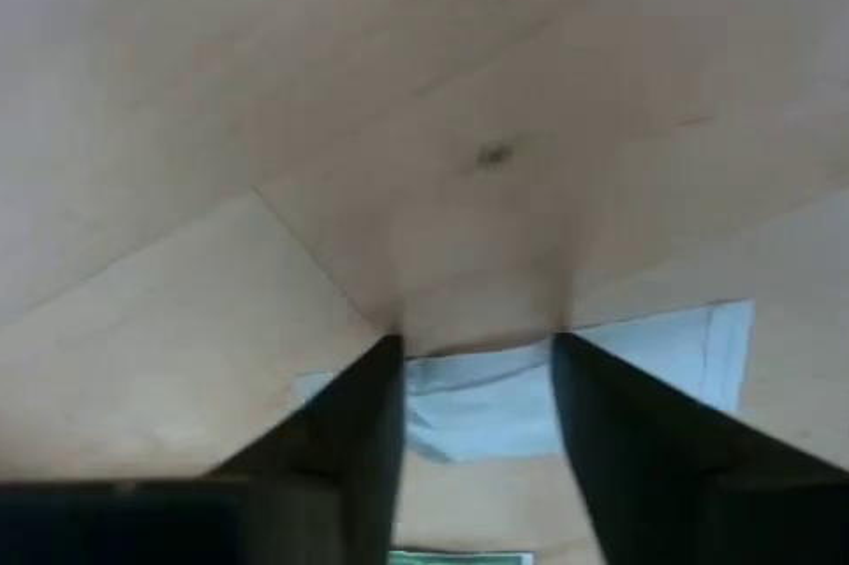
Need to align with the flat white packet @ [481, 398]: what's my horizontal and vertical correction?
0.2 cm to the right, then 1.1 cm down
